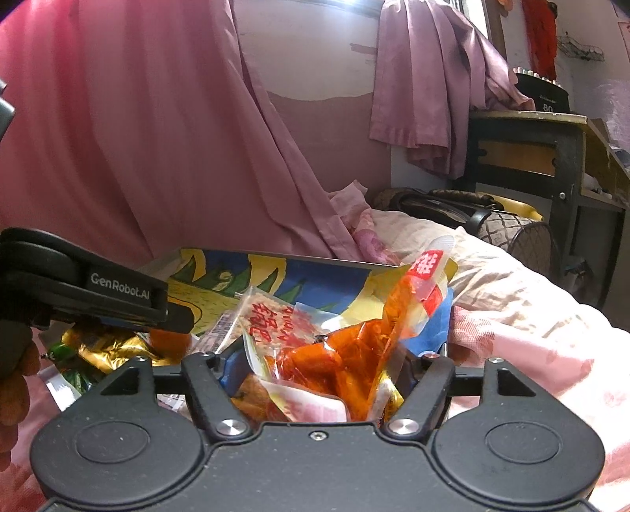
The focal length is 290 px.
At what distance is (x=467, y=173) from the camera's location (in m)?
0.675

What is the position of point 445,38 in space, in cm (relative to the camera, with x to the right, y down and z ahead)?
(30.2, -55.0, 48.2)

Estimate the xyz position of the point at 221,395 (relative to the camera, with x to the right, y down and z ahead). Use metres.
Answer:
(-0.025, 0.032, 0.068)

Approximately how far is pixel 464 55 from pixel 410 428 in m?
0.784

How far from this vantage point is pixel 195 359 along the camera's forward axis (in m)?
0.086

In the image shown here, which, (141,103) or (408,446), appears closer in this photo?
(408,446)

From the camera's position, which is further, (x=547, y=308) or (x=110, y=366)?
(x=547, y=308)

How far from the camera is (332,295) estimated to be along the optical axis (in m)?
0.321

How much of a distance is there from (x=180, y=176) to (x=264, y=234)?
0.176 m

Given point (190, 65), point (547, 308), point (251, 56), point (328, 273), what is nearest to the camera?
point (547, 308)

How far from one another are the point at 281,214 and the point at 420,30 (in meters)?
0.554

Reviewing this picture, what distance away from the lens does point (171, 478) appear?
0.038 m

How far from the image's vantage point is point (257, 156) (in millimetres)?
403

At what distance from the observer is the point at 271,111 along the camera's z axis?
0.395 m

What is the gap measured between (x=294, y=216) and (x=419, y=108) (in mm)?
372

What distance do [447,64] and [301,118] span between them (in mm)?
374

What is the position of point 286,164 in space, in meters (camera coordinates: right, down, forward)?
(-0.047, -0.160, 0.420)

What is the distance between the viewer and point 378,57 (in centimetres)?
53.7

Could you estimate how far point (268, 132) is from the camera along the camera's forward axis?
1.285 feet

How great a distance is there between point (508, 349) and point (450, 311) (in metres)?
0.058

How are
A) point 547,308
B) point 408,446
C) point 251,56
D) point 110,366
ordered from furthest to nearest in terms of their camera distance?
point 251,56
point 547,308
point 110,366
point 408,446

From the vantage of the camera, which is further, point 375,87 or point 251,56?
point 375,87

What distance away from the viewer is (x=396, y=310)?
0.115m
